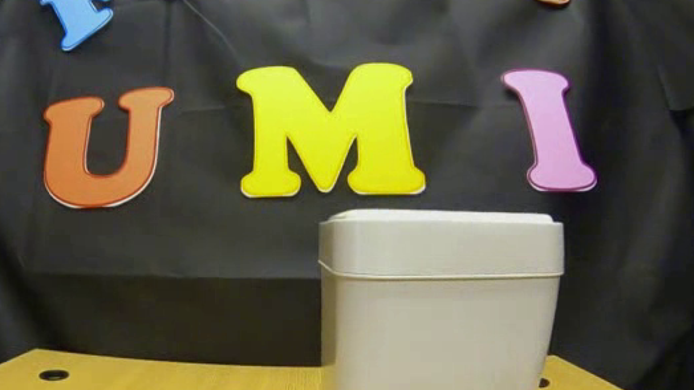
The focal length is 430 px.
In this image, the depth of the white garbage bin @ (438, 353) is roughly 11.3 in.
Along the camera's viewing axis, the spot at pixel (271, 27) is 35.6 in out.
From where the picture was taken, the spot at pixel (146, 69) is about 33.5 in away.
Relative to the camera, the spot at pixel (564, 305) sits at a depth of 30.9 in.
